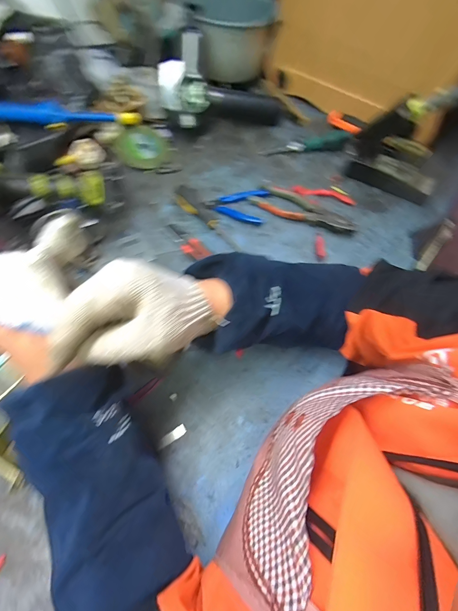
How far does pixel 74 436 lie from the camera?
0.820ft

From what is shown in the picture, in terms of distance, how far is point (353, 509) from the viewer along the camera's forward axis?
163mm

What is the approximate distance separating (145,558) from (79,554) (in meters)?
0.053

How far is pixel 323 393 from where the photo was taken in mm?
260

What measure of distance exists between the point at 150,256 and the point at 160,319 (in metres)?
0.304

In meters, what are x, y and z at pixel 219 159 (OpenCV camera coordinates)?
(-0.020, -0.301, 0.624)

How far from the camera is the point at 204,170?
0.596m

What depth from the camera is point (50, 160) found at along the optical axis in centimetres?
58.2

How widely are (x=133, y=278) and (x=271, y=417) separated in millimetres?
273

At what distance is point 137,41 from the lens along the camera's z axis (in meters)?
0.691

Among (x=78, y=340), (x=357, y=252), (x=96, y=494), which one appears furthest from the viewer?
(x=357, y=252)

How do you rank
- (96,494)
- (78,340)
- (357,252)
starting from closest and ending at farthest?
(78,340) → (96,494) → (357,252)

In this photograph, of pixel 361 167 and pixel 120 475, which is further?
pixel 361 167

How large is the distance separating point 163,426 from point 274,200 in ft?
1.408

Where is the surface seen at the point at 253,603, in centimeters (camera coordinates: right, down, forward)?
(1.6, 19.4, 19.6)

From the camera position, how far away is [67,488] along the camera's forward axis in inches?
9.79

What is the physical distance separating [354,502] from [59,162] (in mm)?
656

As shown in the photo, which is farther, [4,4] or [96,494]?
[4,4]

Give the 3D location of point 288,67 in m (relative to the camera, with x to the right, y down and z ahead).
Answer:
(0.150, -0.604, 0.768)

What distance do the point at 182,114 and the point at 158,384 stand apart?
0.527 meters

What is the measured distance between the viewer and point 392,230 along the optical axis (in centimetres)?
53.6

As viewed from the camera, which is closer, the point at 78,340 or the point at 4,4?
the point at 78,340

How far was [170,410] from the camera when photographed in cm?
40.7
